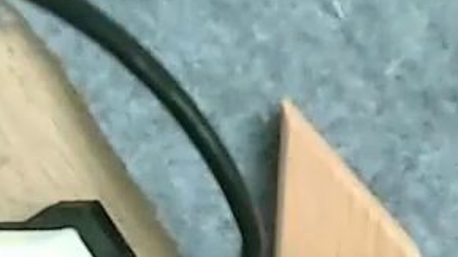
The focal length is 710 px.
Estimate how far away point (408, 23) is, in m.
0.118
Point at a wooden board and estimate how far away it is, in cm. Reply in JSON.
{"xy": [11, 143], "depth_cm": 13.0}
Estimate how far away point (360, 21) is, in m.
0.118
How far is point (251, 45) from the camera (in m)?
0.120
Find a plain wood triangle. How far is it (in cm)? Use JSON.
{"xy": [343, 251], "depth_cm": 11.8}
